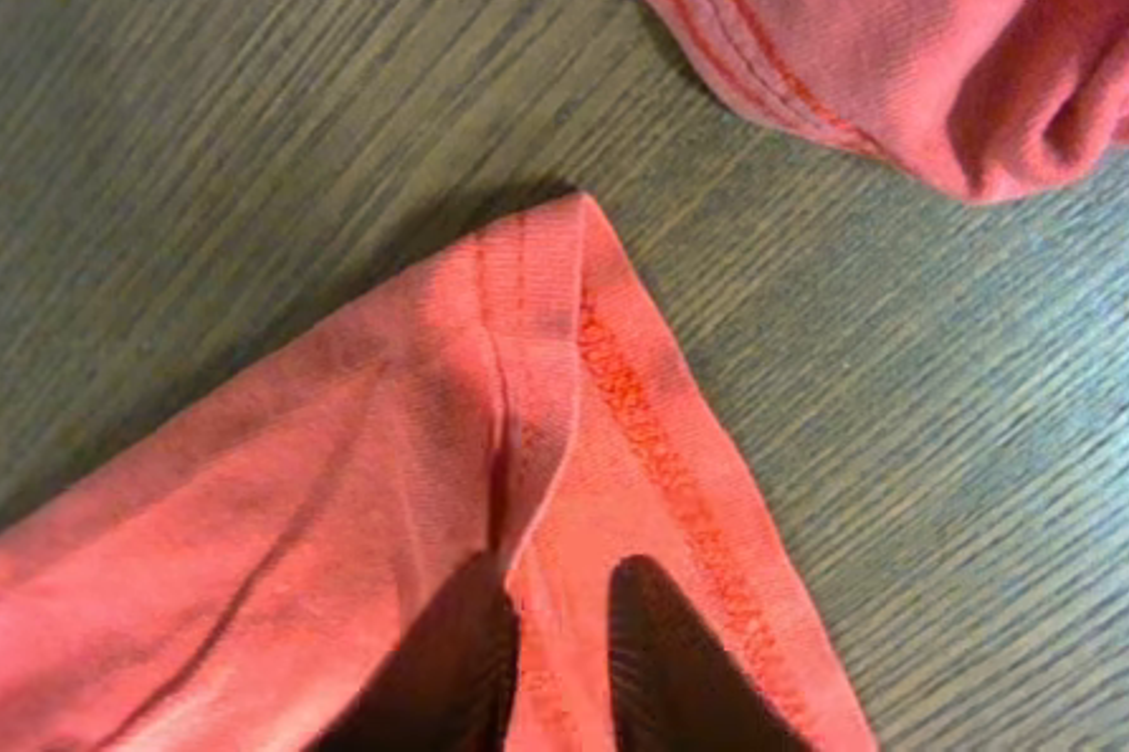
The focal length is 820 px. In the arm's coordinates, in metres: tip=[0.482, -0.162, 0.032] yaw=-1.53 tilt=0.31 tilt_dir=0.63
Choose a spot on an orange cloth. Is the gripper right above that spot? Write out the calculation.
Orange cloth: at (479, 419)
Going straight down, the gripper lands at: (592, 481)
Gap right in the image ≈ -0.018 m
Gap up in the image ≈ 0.010 m
Image right, in the arm's axes = (cos(yaw), sin(yaw)) = (cos(-1.53), sin(-1.53)) = (0.041, -0.999)
Image up, in the arm's axes = (-sin(yaw), cos(yaw)) = (0.999, 0.041)
Move = gap right · image right + gap up · image up = -0.018 · (0.041, -0.999) + 0.010 · (0.999, 0.041) = (0.009, 0.018) m
Goal = tip + move = (0.482, -0.162) + (0.009, 0.018) = (0.491, -0.144) m
Length of the move = √(0.009² + 0.018²) = 0.02012 m
Lined up (within 0.02 m)? 0.02012 ≥ 0.02, so no
